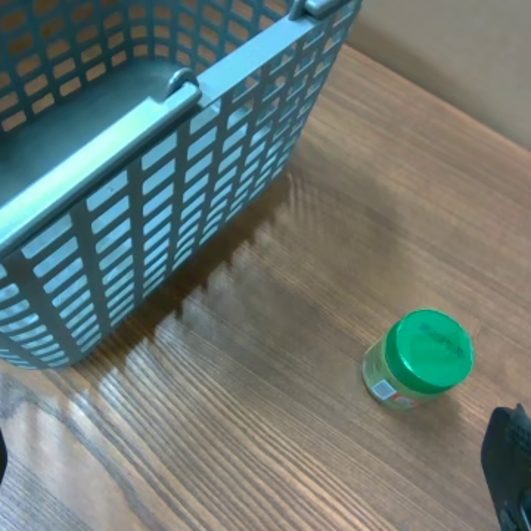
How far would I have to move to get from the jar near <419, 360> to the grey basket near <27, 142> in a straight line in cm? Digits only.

44.4

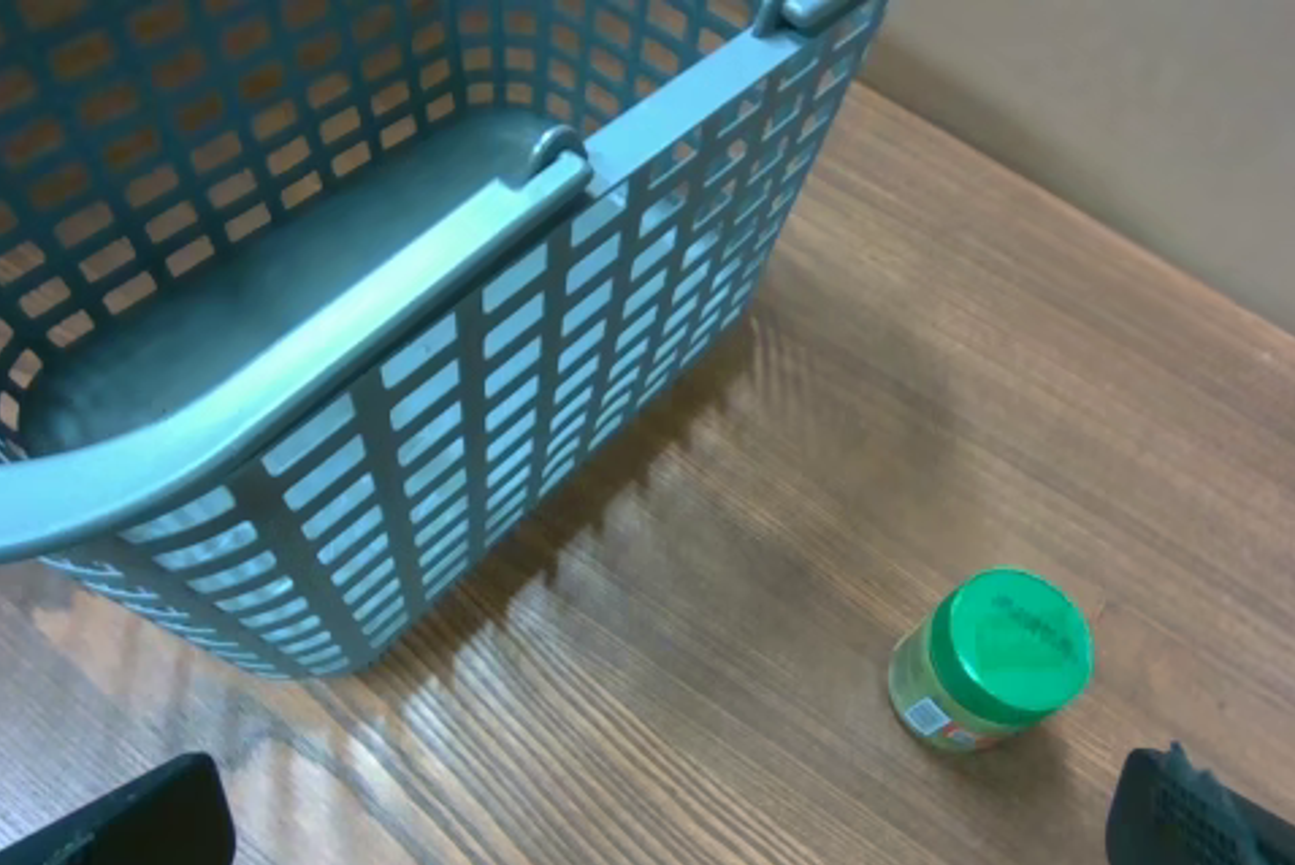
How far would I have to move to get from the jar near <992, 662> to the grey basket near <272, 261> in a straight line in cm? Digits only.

44.5

